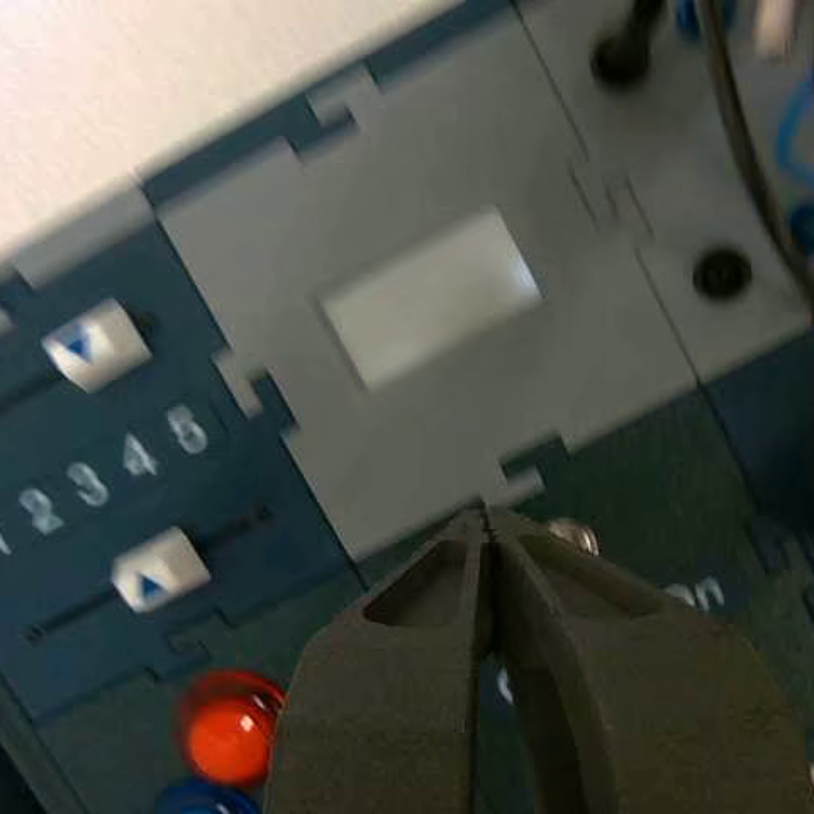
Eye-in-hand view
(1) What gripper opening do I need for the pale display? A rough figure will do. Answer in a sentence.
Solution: Width-wise, the pale display comes in at 3cm.
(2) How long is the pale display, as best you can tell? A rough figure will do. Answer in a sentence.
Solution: The longest side of the pale display is approximately 5cm.
